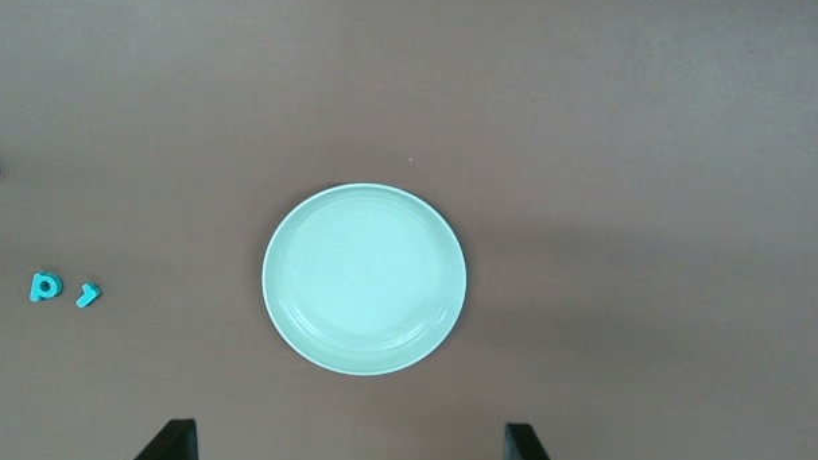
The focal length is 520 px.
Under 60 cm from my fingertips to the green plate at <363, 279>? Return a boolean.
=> True
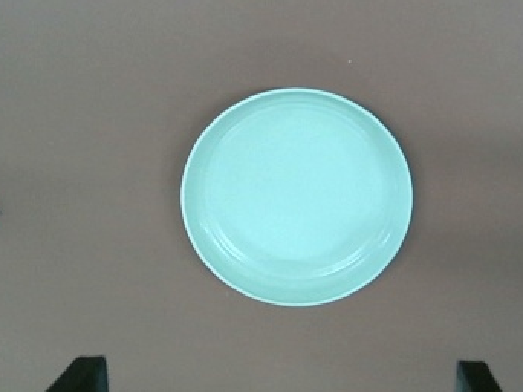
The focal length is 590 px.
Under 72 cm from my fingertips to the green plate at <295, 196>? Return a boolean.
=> True
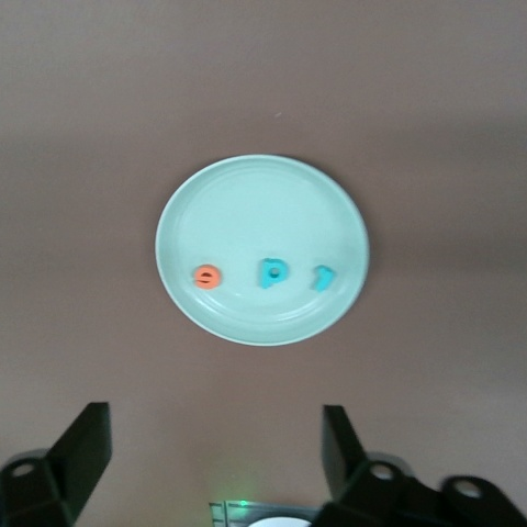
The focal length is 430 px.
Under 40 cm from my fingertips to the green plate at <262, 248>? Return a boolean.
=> True
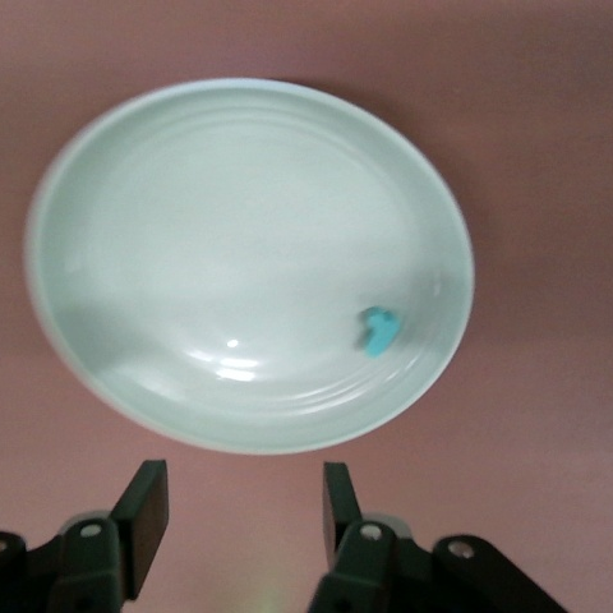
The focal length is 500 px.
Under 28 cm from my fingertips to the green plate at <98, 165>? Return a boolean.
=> True
